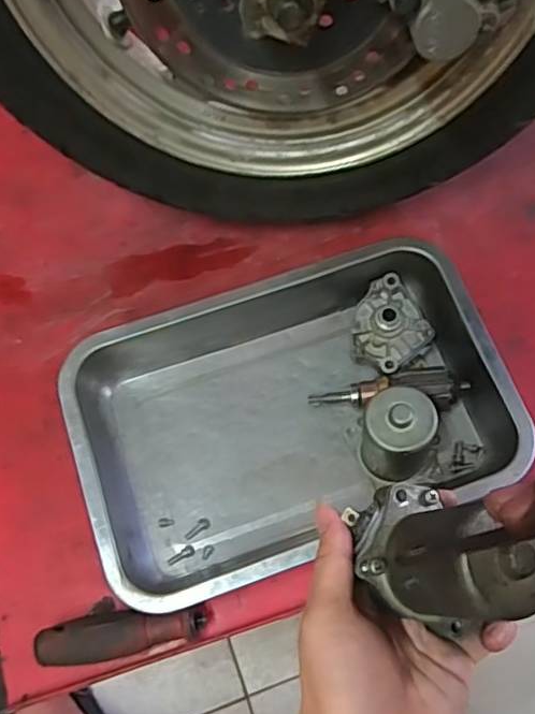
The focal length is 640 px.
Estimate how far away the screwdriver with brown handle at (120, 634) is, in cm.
43.9
